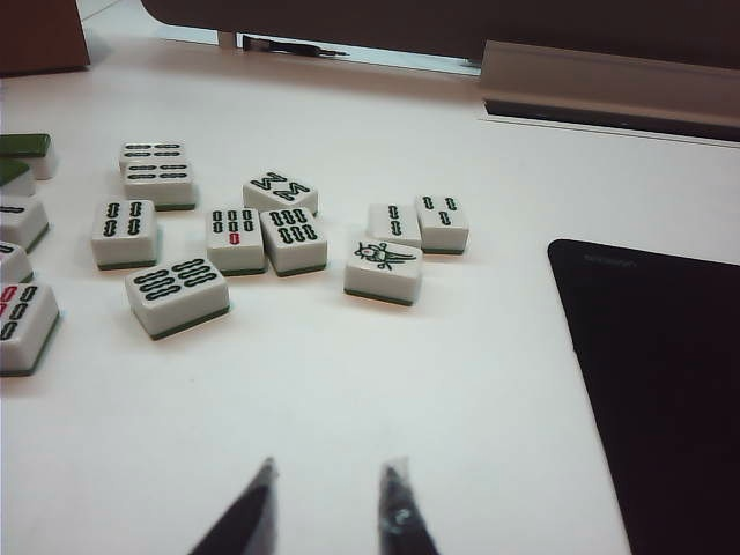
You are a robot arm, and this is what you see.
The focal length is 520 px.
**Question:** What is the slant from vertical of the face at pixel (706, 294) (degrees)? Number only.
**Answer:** 89

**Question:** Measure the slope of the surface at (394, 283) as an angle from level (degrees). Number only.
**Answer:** 83

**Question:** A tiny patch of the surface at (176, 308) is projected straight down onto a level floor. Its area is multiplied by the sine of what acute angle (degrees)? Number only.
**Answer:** 4

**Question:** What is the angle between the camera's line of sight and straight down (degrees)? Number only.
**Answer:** 52

